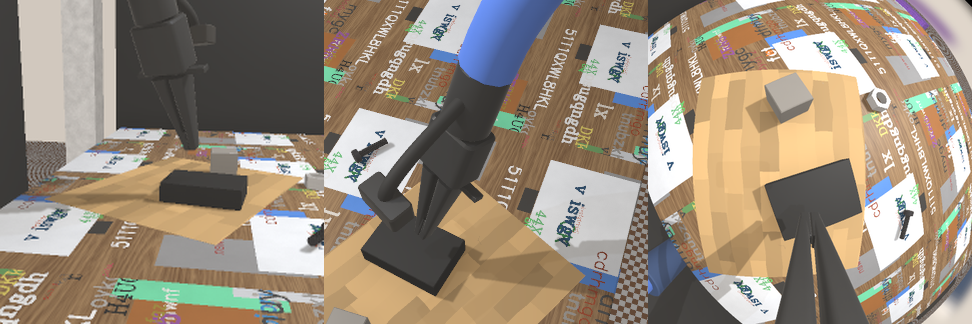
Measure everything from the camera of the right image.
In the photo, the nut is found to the right of the gripper.
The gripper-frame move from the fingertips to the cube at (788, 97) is 20 mm left, 102 mm up and 66 mm forward.
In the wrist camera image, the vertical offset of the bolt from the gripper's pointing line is 65 mm down.
